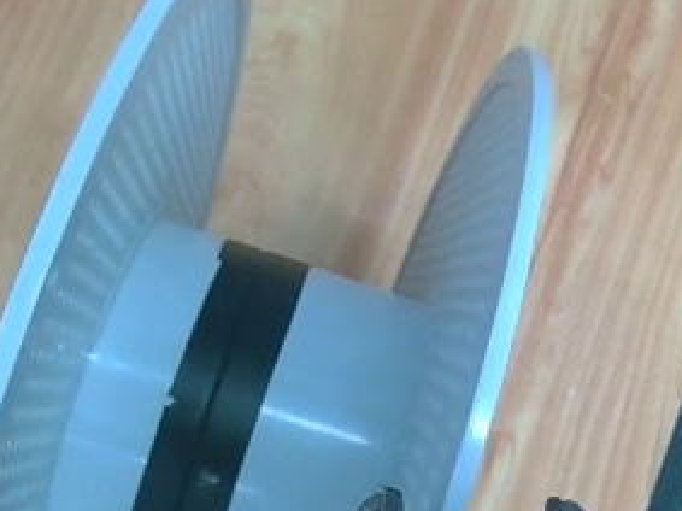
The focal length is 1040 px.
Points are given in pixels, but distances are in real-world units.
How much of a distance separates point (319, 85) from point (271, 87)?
0.052 feet

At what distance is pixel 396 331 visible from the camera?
0.649 feet

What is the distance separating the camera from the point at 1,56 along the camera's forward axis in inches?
13.88

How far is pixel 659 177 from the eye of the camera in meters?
0.366

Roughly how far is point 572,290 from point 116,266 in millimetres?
204

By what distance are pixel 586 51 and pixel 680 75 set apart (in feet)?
0.119

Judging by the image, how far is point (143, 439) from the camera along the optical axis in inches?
7.42

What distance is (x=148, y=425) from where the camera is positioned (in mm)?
188

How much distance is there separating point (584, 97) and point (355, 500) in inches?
8.80

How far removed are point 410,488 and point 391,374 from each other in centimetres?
2.5

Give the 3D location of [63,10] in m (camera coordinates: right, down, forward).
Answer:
(-0.086, -0.076, 0.357)

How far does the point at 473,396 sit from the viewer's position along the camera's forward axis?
156 millimetres

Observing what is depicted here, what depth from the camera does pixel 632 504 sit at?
13.50 inches

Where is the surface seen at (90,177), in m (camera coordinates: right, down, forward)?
(-0.037, -0.011, 0.167)

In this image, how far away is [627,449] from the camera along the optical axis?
0.346 m

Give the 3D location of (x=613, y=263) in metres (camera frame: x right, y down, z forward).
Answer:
(0.096, 0.003, 0.358)

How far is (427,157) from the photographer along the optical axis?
36.0cm
